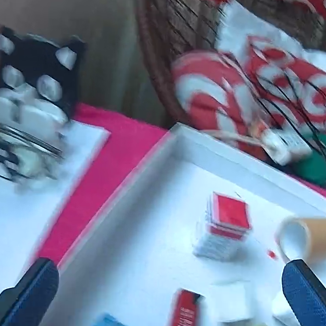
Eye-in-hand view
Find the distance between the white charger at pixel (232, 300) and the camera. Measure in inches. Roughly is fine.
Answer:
About 8 inches.
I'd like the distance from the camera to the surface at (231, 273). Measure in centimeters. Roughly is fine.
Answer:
About 22 centimeters.
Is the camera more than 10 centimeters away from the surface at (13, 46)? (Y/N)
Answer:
Y.
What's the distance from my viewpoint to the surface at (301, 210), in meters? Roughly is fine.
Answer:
About 0.31 meters.
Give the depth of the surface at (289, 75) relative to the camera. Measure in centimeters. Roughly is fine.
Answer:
About 71 centimeters.
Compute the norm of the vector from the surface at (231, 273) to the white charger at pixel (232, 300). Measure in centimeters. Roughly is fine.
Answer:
About 3 centimeters.
